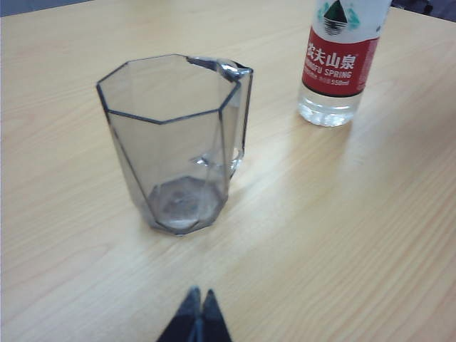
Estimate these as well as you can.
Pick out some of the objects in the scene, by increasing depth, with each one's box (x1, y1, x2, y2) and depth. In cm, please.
transparent gray mug: [97, 54, 253, 235]; 16.0 cm
plastic water bottle: [299, 0, 391, 127]; 28.1 cm

